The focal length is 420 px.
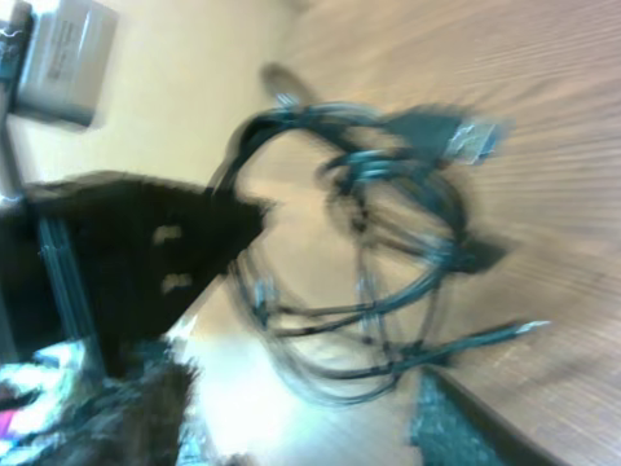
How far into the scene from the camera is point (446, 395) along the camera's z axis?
76 mm

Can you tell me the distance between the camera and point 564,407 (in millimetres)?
254

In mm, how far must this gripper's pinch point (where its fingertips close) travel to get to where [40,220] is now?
105

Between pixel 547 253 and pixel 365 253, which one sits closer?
pixel 547 253

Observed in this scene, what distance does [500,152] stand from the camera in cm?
35.2

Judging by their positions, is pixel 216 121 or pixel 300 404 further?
pixel 216 121

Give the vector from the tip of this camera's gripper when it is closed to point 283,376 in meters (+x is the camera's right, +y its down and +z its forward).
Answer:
(-0.032, 0.143, 0.426)

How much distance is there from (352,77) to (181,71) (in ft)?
1.32

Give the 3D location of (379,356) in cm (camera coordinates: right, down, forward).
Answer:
(6.5, 11.6, 39.5)

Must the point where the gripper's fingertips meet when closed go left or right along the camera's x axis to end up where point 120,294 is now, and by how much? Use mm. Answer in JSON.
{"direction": "left", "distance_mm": 64}

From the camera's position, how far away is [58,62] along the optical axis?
0.436 ft

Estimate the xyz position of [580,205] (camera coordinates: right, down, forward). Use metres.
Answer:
(0.181, -0.019, 0.283)

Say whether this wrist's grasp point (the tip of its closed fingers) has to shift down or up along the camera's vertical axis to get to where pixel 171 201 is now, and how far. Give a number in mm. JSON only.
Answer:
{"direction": "up", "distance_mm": 47}

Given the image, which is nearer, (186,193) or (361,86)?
(186,193)

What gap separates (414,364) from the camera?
35.8cm

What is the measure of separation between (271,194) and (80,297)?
23.90 inches

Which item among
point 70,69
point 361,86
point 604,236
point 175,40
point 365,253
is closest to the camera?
point 70,69

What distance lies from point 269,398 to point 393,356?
22.2cm

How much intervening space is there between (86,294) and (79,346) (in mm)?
17

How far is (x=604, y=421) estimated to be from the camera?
9.24 inches

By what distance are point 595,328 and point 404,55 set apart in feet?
1.28

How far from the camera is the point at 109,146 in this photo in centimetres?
80.0

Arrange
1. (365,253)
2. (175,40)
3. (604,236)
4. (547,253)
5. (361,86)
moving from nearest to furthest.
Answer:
(604,236) → (547,253) → (365,253) → (361,86) → (175,40)

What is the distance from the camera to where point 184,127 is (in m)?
0.86

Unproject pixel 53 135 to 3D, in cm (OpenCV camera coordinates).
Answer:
(-46.8, -17.8, 75.3)

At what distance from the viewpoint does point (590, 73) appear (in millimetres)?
305

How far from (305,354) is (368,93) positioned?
346 millimetres
